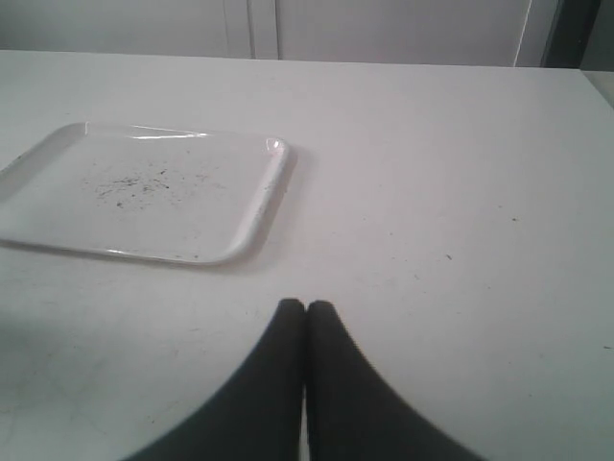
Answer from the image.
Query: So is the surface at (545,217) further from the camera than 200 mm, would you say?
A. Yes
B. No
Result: A
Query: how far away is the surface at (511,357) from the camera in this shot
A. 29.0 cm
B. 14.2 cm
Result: A
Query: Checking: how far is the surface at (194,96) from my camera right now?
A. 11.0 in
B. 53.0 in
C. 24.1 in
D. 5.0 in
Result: C
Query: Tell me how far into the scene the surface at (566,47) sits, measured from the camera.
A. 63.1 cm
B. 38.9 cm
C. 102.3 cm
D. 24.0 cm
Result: C
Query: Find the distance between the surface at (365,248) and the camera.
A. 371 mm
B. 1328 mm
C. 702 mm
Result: A
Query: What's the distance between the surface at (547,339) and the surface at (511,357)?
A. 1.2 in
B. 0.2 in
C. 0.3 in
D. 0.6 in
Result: A
